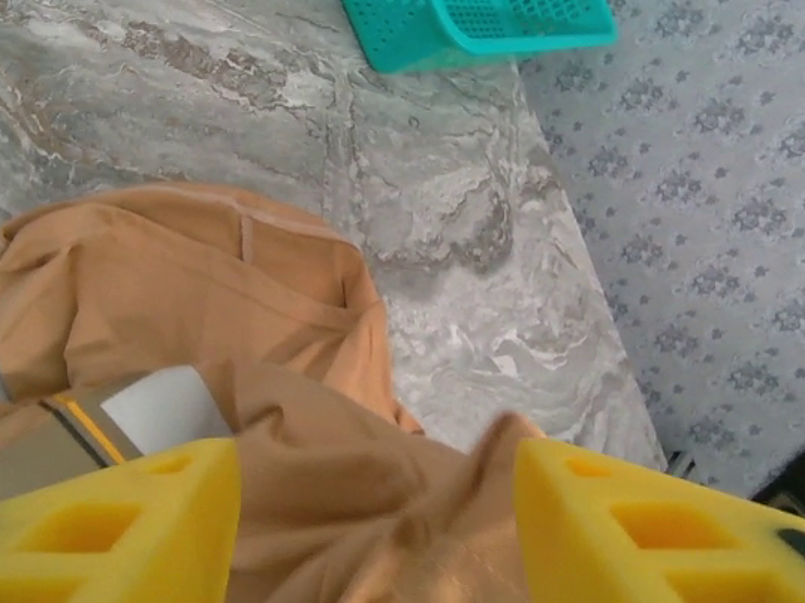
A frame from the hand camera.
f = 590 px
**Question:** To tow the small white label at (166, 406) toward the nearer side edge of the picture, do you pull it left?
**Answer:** yes

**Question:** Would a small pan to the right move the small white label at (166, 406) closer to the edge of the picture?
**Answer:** yes

